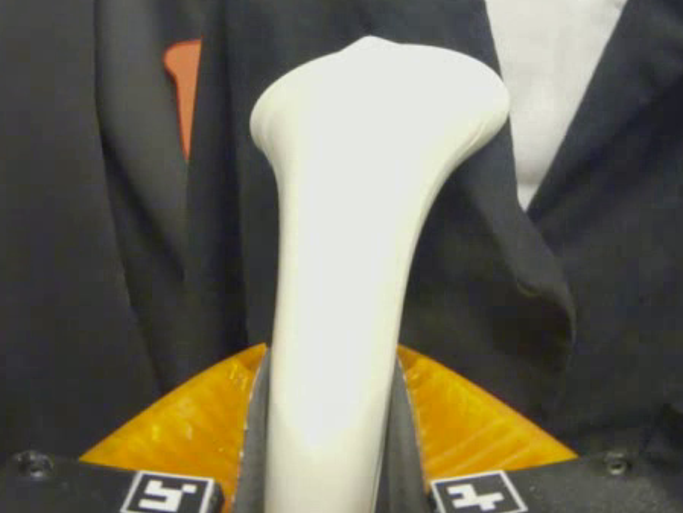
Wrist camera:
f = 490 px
### From the camera's viewpoint, is the garment steamer at x=346, y=270 closer in than the spot at x=482, y=363? Answer yes or no.
Yes

### Is the spot at x=235, y=489 more remote from the camera than the spot at x=524, y=325? Answer yes or no.
No

### What's the front-to-back distance from the spot at x=440, y=503 to the spot at x=329, y=340, relative to the camera? I need it in centimeters.
Around 4.9 cm

